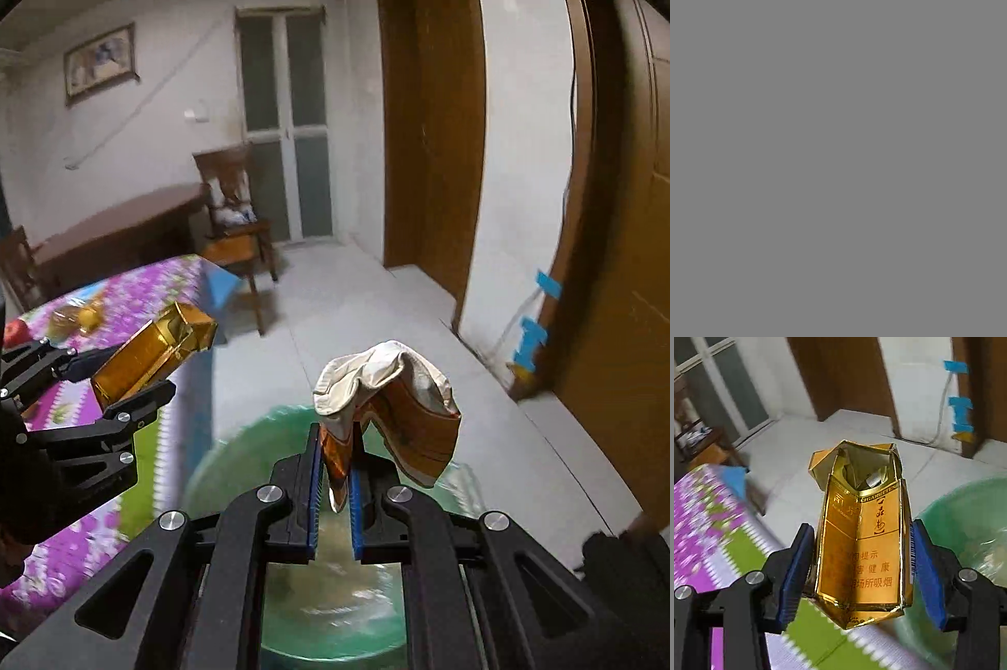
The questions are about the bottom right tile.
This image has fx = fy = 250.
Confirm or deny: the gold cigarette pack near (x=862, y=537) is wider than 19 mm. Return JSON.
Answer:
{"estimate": true}
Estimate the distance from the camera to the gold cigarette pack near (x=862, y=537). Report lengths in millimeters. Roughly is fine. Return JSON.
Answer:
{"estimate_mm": 115}
